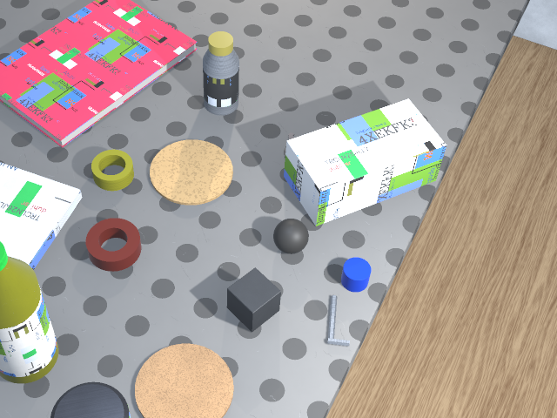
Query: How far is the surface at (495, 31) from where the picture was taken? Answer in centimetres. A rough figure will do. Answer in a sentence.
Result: The range from the camera to the surface at (495, 31) is 123 cm.
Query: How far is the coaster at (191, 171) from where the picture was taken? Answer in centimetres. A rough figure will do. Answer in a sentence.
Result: The range from the camera to the coaster at (191, 171) is 104 cm.
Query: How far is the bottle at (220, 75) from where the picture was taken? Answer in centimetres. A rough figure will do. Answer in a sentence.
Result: The range from the camera to the bottle at (220, 75) is 105 cm.
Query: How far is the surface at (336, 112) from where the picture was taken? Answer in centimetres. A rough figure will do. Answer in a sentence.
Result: The range from the camera to the surface at (336, 112) is 112 cm.
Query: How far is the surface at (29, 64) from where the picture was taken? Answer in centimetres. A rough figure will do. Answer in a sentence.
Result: The range from the camera to the surface at (29, 64) is 113 cm.
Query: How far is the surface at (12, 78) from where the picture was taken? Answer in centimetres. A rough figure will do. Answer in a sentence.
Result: The range from the camera to the surface at (12, 78) is 111 cm.
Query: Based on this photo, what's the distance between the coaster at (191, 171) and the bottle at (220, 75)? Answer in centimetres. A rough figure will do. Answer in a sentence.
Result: The 3D distance between the coaster at (191, 171) and the bottle at (220, 75) comes to 12 cm.
